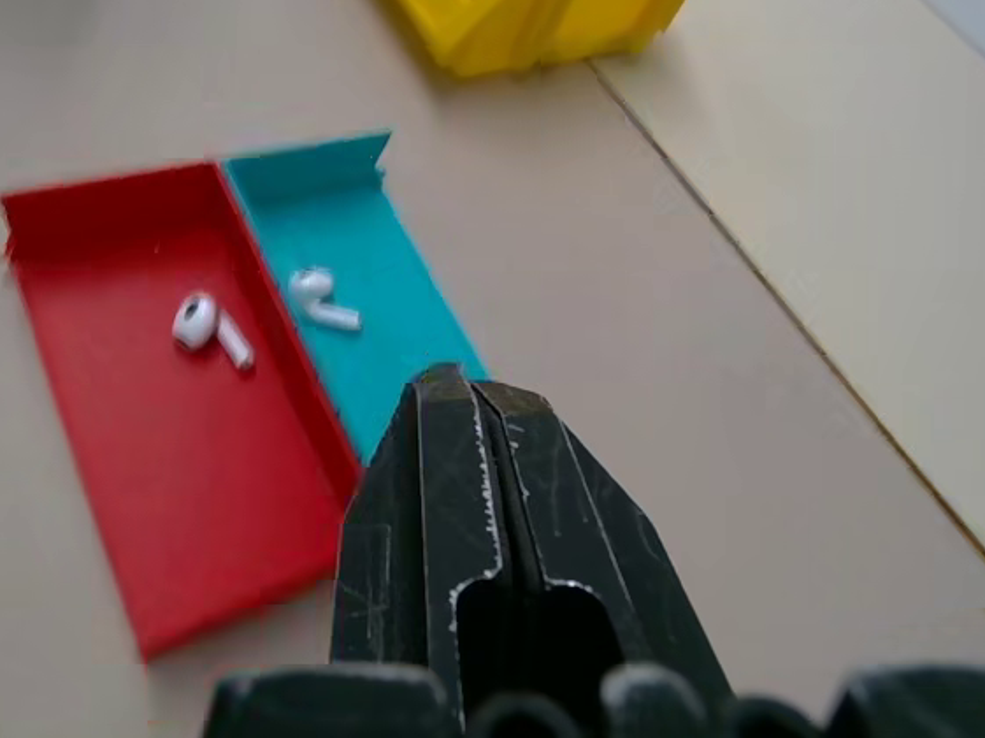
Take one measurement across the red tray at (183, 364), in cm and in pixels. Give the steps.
Physical size ≈ 14.6 cm
Edge pixels: (119, 178), (265, 604)
Size in pixels = √((265 − 119)² + (604 − 178)²) = 450 px
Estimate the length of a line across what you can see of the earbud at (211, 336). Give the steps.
Physical size ≈ 3.0 cm
Edge pixels: (181, 306), (243, 368)
Size in pixels = √((243 − 181)² + (368 − 306)²) = 88 px
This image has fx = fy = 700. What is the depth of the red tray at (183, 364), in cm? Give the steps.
Distance from the camera = focal length × physical size ÷ size in pixels = 700 × 14.6 ÷ 450 = 22.7 cm
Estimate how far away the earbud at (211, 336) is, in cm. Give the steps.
Distance from the camera = focal length × physical size ÷ size in pixels = 700 × 3.0 ÷ 88 = 23.9 cm
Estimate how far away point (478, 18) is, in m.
0.311
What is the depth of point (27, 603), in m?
0.191
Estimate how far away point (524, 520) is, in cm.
6.4
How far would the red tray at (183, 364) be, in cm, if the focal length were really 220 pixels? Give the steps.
Distance from the camera = focal length × physical size ÷ size in pixels = 220 × 14.6 ÷ 450 = 7.1 cm
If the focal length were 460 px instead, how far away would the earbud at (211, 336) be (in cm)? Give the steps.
Distance from the camera = focal length × physical size ÷ size in pixels = 460 × 3.0 ÷ 88 = 15.7 cm
